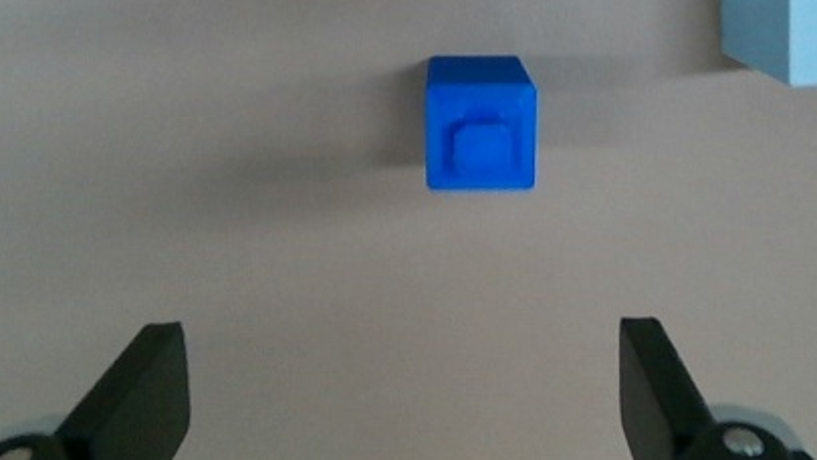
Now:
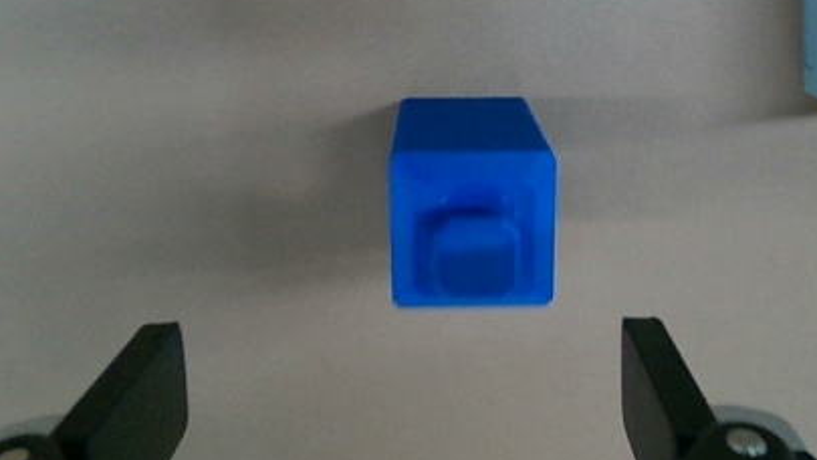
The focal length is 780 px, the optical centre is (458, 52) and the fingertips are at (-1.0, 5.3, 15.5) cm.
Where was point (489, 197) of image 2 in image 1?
[492, 113]
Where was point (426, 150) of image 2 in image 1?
[449, 83]
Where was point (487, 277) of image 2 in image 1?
[491, 165]
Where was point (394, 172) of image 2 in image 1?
[427, 99]
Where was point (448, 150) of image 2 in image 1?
[465, 83]
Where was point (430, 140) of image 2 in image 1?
[452, 77]
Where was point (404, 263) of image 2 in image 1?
[435, 158]
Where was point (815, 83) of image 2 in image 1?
[727, 46]
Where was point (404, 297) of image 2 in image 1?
[435, 182]
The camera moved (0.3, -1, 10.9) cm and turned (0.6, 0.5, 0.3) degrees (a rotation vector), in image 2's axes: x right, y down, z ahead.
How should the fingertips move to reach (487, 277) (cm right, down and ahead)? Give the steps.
Same point in image 1: (491, 165)
Lens distortion: small
With the camera's turn undone = (491, 165) rotated by (-0.6, -0.5, -0.3) degrees = (485, 173)
Shift in y = 173 - 277 = -104 px
Pixels from centre = 173 - 52 = 121 px
Depth = (focal length * move down - pixels from centre * move ahead) / shift = (780 * (-1) - 121 * 10.9) / (-104) = (-780 - 1318.9) / (-104) = -2098.9 / (-104) = 20.2 cm
Right of the camera = (x - centre x) * depth / focal length = (487 - 458) * 20.2 / 780 = 0.8 cm
Down from the camera = (y - centre y) * depth / focal length = (277 - 52) * 20.2 / 780 = 5.8 cm
Offset = (right, down, depth) - fingertips = (0.8, 5.8, 20.2) - (-1.0, 5.3, 15.5) = (1.8, 0.5, 4.7) cm
Between the fingers? no
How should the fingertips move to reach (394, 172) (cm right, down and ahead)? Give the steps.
Same point in image 1: (427, 99)
Lens distortion: small
With the camera's turn undone = (427, 99) rotated by (-0.6, -0.5, -0.3) degrees = (420, 107)
Shift in y = 107 - 172 = -65 px
Pixels from centre = 107 - 52 = 55 px
Depth = (focal length * move down - pixels from centre * move ahead) / shift = (780 * (-1) - 55 * 10.9) / (-65) = (-780 - 599.5) / (-65) = -1379.5 / (-65) = 21.2 cm
Right of the camera = (x - centre x) * depth / focal length = (394 - 458) * 21.2 / 780 = -1.7 cm
Down from the camera = (y - centre y) * depth / focal length = (172 - 52) * 21.2 / 780 = 3.3 cm
Offset = (right, down, depth) - fingertips = (-1.7, 3.3, 21.2) - (-1.0, 5.3, 15.5) = (-0.7, -2.0, 5.7) cm
Between the fingers? no
